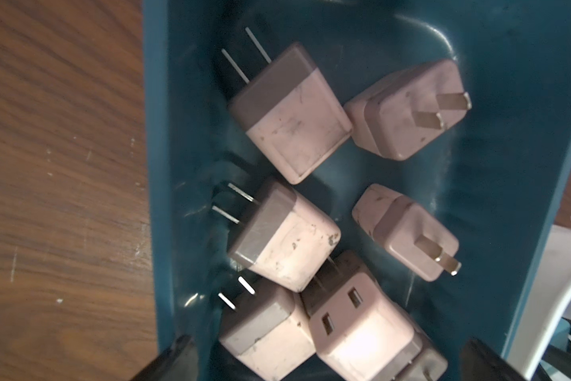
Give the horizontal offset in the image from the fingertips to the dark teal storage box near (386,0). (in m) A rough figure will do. 0.03 m to the right
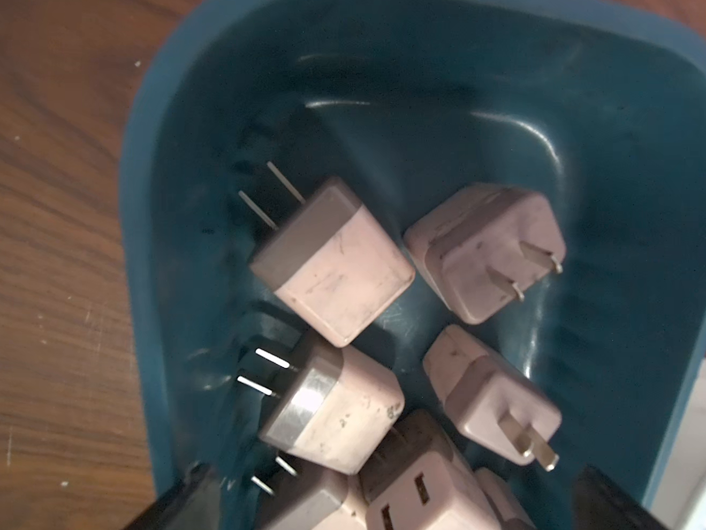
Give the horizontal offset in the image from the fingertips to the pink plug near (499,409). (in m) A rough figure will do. 0.04 m to the right
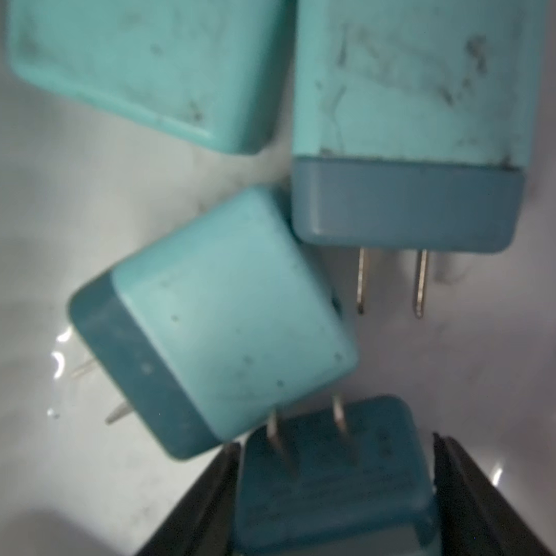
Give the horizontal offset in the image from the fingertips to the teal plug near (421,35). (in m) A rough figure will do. 0.01 m to the right
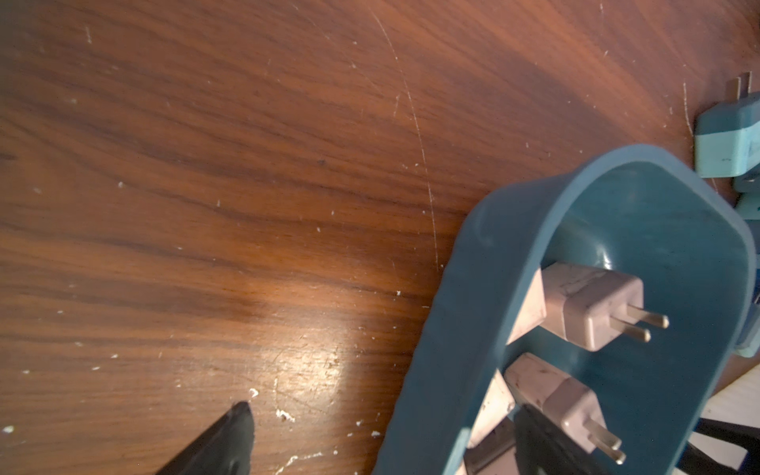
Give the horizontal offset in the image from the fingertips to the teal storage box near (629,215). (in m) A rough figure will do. 0.14 m to the right
